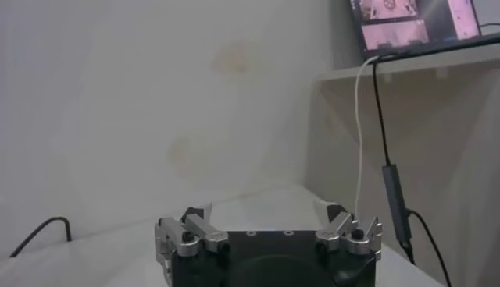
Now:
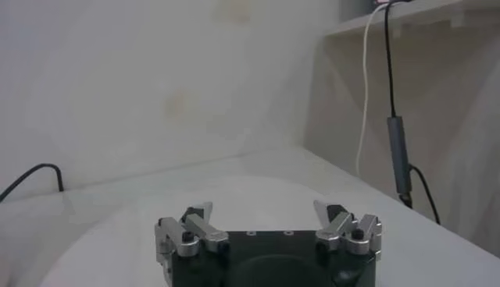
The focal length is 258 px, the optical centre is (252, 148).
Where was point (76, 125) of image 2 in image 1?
[85, 178]
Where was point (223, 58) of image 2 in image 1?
[223, 107]
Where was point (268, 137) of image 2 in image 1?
[269, 178]
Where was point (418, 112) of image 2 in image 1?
[416, 145]
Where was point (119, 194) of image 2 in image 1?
[126, 245]
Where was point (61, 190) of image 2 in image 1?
[69, 240]
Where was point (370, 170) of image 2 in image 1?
[373, 205]
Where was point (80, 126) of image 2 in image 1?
[89, 178]
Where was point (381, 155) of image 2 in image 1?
[383, 189]
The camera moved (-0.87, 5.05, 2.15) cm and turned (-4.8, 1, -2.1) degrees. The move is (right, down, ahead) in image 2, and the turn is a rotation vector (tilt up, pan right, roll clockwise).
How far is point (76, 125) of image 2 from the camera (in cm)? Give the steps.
Match in image 1: (85, 178)
Lens distortion: small
Without the rotation = (85, 178) rotated by (4.8, -1, 2.1) degrees = (79, 150)
Disparity in y = 150 - 125 = 25 px
Pixels from centre = 150 - 148 = 2 px
Depth = (focal length * move down - pixels from centre * move ahead) / disparity = (258 * 5.05 - 2 * 2.15) / 25 = (1302.9 - 4.3) / 25 = 1298.6 / 25 = 51.9 cm
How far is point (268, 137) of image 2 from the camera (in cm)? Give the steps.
Match in image 1: (269, 178)
Lens distortion: small
Without the rotation = (269, 178) rotated by (4.8, -1, 2.1) degrees = (264, 157)
Disparity in y = 157 - 137 = 20 px
Pixels from centre = 157 - 148 = 9 px
Depth = (focal length * move down - pixels from centre * move ahead) / disparity = (258 * 5.05 - 9 * 2.15) / 20 = (1302.9 - 19.35) / 20 = 1283.55 / 20 = 64.2 cm
